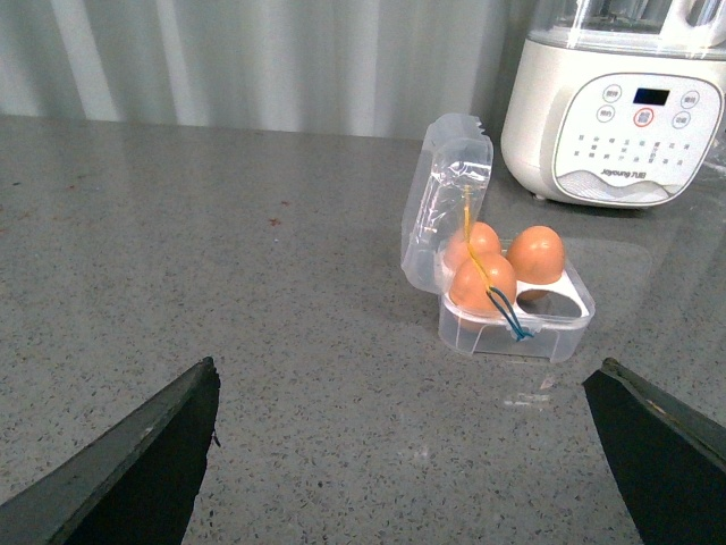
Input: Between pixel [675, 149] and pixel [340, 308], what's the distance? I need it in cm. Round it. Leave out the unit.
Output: 38
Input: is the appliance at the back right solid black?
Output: No, it's mostly white.
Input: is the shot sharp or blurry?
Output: Fairly sharp, evenly lit.
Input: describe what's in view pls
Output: A speckled gray tabletop with an open clear plastic carton holding a few orange-brown eggs, a kitchen appliance with a button panel behind it, and dark gripper fingers at the lower edges.
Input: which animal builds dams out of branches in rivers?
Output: Beavers build dams from branches and mud.
